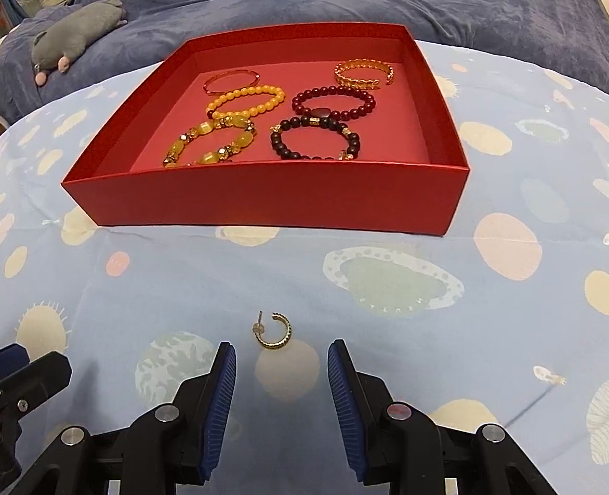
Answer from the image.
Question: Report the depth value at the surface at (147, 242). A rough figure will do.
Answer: Depth: 190 millimetres.

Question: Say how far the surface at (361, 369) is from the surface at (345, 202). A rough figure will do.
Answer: Best guess: 80 millimetres.

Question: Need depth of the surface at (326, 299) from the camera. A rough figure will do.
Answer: The surface at (326, 299) sits about 157 millimetres away.

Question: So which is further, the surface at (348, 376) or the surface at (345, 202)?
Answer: The surface at (345, 202), I'd say.

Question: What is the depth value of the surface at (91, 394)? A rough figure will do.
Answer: Roughly 135 millimetres from the viewpoint.

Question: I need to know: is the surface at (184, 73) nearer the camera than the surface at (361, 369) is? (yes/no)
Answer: no

